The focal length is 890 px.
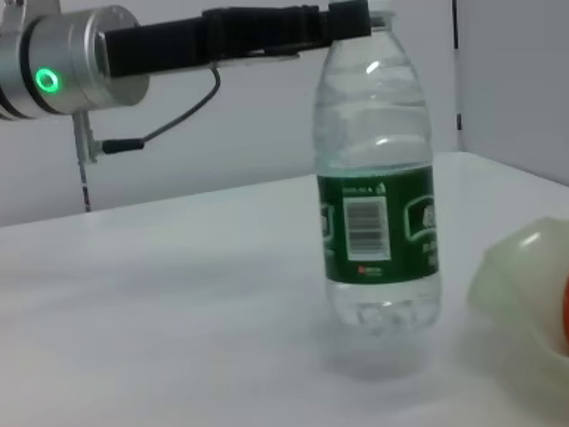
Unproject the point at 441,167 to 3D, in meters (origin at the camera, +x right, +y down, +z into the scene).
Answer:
(0.161, -0.047, 0.913)

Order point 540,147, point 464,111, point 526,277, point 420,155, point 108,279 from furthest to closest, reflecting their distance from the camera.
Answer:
point 464,111
point 540,147
point 108,279
point 526,277
point 420,155

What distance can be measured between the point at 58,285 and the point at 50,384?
164mm

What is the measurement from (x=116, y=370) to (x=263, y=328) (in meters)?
0.094

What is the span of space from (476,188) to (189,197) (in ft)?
0.905

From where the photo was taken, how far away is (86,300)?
25.27 inches

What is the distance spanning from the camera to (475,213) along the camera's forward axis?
2.489 feet

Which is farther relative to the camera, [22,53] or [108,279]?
[108,279]

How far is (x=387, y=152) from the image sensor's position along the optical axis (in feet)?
1.436

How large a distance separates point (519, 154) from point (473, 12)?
15.5 cm

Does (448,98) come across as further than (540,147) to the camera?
Yes

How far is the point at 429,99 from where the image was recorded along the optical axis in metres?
0.954

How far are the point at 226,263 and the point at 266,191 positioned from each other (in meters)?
0.200

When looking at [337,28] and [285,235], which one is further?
[285,235]

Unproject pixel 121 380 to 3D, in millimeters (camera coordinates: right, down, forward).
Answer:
(-92, 94, 521)

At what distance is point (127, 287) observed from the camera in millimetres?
661

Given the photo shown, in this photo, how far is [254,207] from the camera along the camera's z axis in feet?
2.706

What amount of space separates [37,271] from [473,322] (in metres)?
0.349

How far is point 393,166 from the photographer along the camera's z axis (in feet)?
1.436

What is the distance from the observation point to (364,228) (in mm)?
445

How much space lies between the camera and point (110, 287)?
66.4cm

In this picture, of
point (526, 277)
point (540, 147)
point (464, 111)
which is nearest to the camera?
point (526, 277)

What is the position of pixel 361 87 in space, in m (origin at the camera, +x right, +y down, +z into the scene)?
(0.038, -0.062, 0.440)
